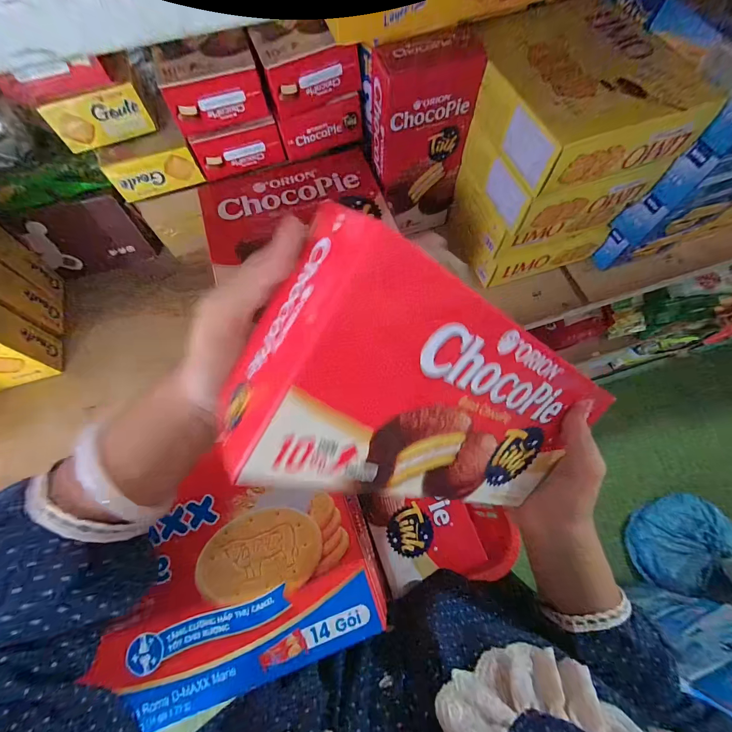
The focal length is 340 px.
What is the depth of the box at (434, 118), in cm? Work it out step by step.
Opposite edges: (427, 34), (427, 229)
Real span ≈ 26.8 cm
Apparent span = 229 − 34 = 195 px
Distance from the camera = focal length × real span / apparent span = 340 × 26.8 / 195 = 46.7 cm
